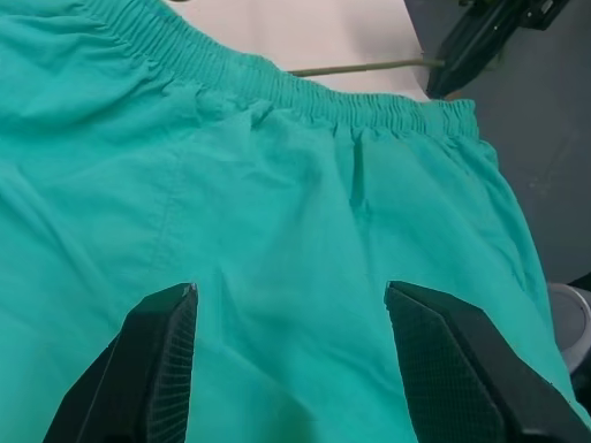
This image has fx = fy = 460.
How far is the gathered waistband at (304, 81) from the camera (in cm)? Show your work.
Real size ≈ 20.8 cm
Edges: (80, 1), (452, 135)
Apparent size = √((452 − 80)² + (135 − 1)²) = 395 px
Depth = focal length × real size / apparent size = 460 × 20.8 / 395 = 24.2 cm
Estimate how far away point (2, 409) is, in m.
0.131
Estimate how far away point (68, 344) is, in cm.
14.5
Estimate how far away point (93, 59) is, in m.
0.214
